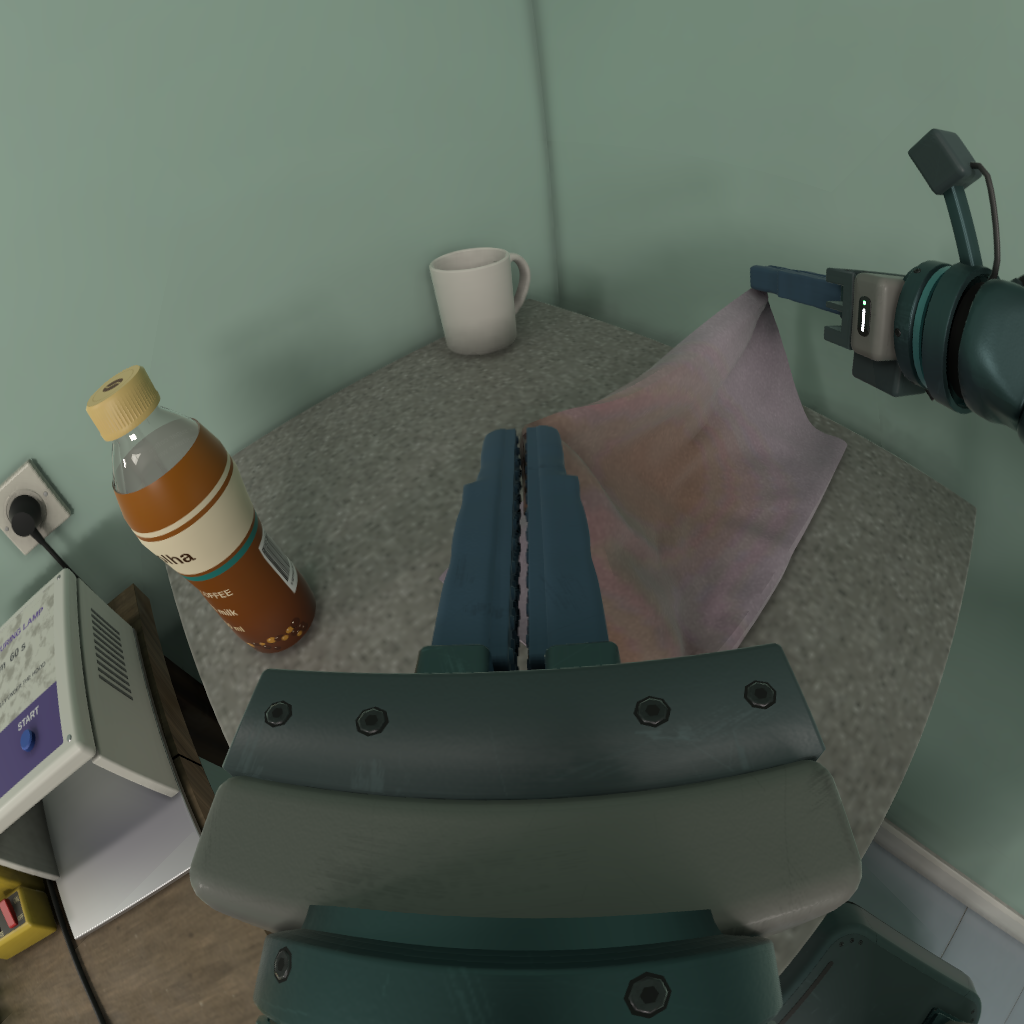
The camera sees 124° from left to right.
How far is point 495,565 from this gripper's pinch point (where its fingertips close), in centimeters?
7.5

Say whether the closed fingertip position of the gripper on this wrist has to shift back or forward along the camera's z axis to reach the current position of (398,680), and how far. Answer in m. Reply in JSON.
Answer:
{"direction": "back", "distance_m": 0.103}

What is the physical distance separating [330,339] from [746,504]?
0.395 m

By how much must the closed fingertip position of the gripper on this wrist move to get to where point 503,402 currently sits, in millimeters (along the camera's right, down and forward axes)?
(-11, -72, 234)

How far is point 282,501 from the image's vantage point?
13.62 inches

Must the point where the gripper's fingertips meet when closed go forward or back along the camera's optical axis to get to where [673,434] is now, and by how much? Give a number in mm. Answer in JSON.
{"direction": "forward", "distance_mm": 87}

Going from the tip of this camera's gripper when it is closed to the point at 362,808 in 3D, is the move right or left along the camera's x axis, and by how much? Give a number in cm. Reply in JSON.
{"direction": "left", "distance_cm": 2.2}

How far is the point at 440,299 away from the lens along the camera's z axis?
42.8 cm

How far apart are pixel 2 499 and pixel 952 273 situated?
2.078ft

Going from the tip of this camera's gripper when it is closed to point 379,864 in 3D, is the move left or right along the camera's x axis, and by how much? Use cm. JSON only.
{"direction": "left", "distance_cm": 1.8}

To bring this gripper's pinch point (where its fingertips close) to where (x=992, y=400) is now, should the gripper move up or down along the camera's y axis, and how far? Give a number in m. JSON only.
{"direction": "up", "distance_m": 0.020}

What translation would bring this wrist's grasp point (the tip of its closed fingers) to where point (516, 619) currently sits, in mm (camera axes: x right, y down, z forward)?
(-3, 45, -67)

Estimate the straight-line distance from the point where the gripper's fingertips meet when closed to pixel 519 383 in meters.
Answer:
0.270

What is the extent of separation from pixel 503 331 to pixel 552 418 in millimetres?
307

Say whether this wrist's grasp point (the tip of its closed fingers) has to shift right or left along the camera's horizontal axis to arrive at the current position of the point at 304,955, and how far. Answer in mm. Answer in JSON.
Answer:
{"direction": "left", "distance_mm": 22}

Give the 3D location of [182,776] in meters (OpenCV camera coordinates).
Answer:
(-0.224, 0.180, 0.232)

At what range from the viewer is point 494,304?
424 mm

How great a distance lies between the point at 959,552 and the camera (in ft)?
0.779

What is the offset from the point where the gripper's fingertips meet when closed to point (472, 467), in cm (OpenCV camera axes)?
(-3.3, -1.0, 18.0)

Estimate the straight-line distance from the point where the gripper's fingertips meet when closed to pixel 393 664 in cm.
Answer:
14.8
